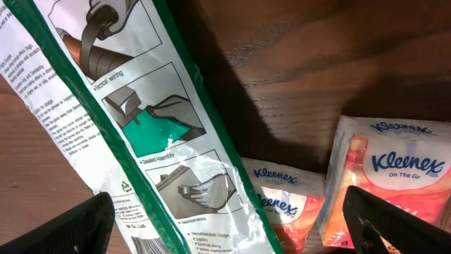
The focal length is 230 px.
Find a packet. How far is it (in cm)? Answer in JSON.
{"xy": [289, 187], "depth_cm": 12.7}
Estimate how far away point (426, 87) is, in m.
0.112
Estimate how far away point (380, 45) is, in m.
0.109
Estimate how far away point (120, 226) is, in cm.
17.8
